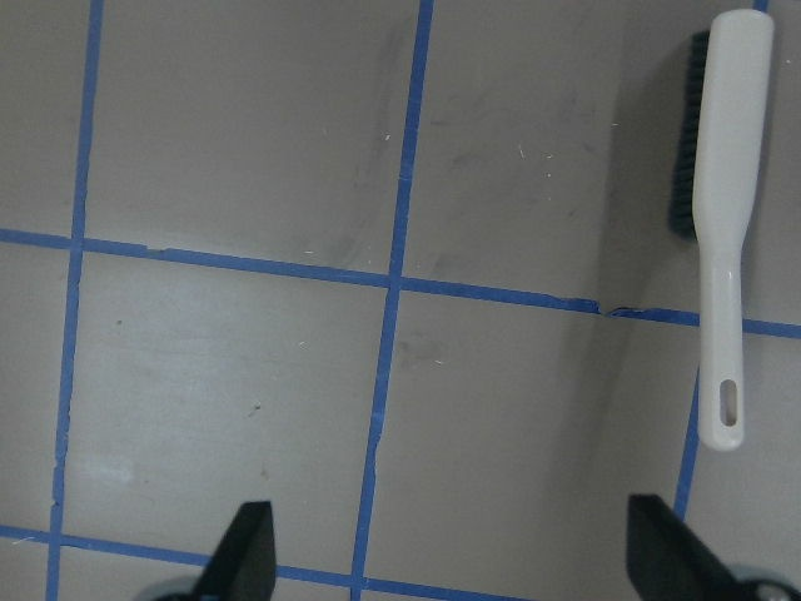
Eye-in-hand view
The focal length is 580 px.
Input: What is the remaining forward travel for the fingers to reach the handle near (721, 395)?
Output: 19.1cm.
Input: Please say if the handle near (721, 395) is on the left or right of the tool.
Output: Right.
